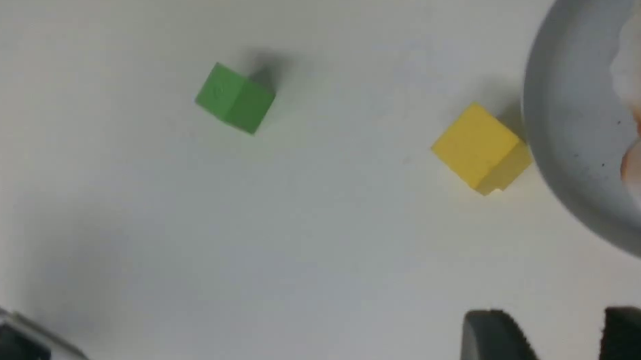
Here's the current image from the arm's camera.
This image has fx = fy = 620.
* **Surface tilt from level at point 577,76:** 6 degrees
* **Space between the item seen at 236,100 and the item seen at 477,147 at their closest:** 14.6 centimetres
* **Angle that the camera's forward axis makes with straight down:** 36 degrees
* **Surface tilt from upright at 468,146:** 88 degrees
